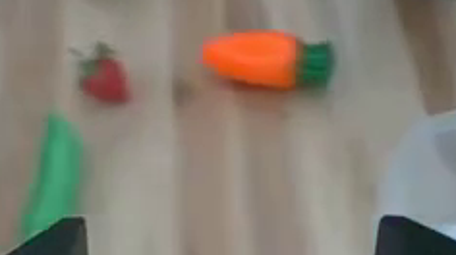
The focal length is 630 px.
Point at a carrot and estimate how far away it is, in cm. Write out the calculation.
Pixel: (263, 58)
Edges: (203, 51), (333, 66)
Size in pixels = √((333 - 203)² + (66 - 51)²) = 131 px
True size ≈ 9.1 cm
Distance from the camera = focal length · true size / size in pixels = 630 · 9.1 / 131 = 43.8 cm
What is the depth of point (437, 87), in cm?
44.3
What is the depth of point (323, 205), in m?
0.405
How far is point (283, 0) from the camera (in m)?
0.502
